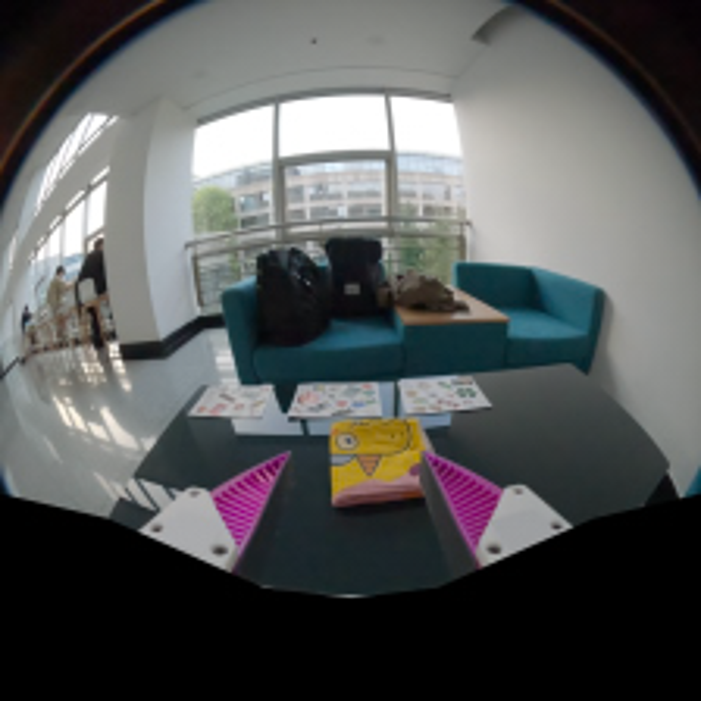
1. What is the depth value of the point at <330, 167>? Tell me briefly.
Looks like 2.57 meters.
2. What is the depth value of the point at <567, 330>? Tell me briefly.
Looks like 1.09 meters.
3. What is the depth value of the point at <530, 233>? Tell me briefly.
Looks like 1.55 meters.
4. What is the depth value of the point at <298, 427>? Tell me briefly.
Looks like 0.56 meters.
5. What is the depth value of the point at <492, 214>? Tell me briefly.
Looks like 2.05 meters.
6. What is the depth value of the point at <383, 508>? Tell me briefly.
Looks like 0.36 meters.
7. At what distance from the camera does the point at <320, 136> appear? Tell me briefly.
Roughly 2.39 meters from the viewpoint.
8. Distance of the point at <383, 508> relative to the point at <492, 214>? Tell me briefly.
Straight line: 2.58 meters.
